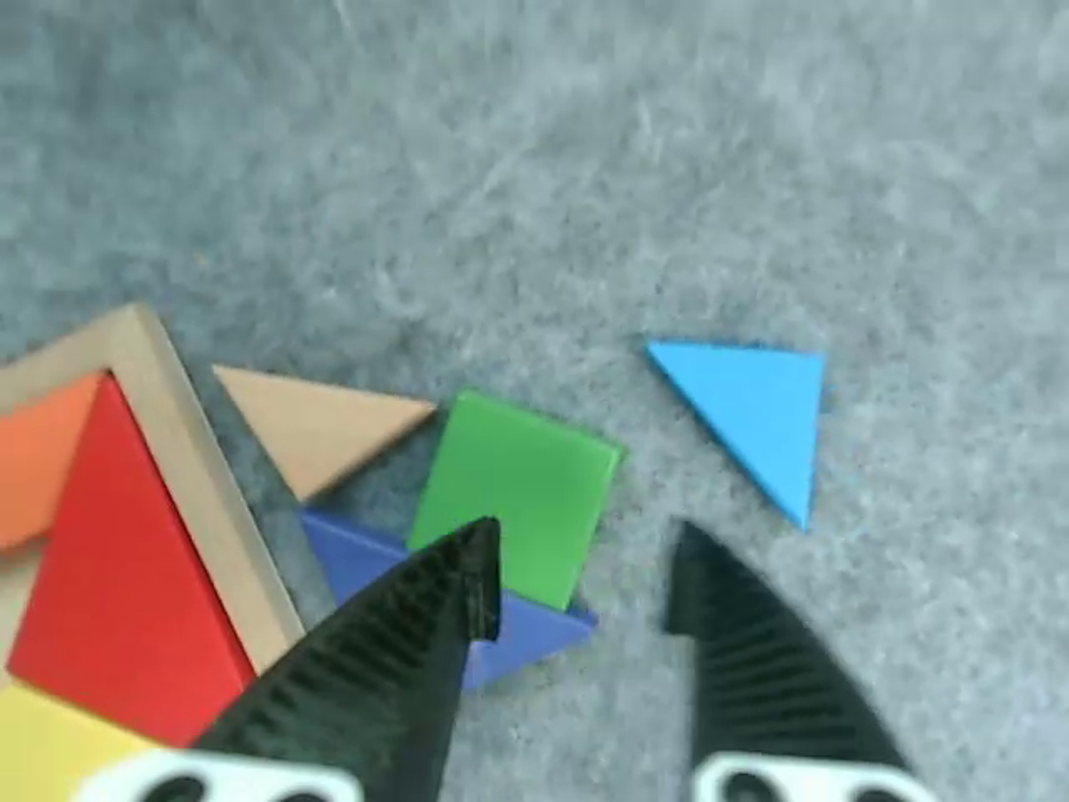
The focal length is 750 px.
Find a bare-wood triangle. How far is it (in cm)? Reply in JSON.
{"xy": [318, 430], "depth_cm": 15.4}
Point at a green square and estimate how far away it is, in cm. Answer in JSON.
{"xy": [510, 463], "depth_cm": 15.1}
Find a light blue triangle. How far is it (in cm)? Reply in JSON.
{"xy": [755, 396], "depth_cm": 14.7}
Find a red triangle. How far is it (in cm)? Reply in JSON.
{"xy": [127, 635], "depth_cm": 15.9}
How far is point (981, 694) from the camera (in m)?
0.155
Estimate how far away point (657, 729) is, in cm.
16.1
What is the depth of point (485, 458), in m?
0.151
